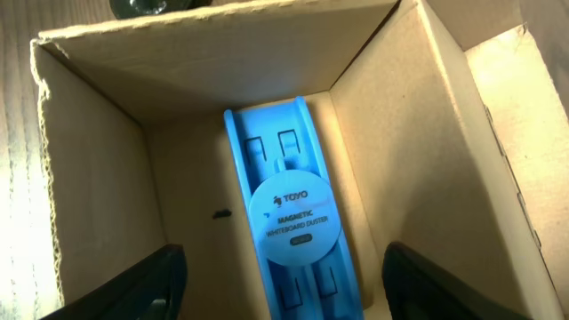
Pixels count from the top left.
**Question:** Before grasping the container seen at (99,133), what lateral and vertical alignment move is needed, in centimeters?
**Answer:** Left 7.5cm / up 3.2cm

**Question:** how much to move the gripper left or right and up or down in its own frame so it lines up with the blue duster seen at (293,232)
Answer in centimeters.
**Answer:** Right 0.6cm / down 3.3cm

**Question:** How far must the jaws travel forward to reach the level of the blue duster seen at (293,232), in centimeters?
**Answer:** Around 5.7cm

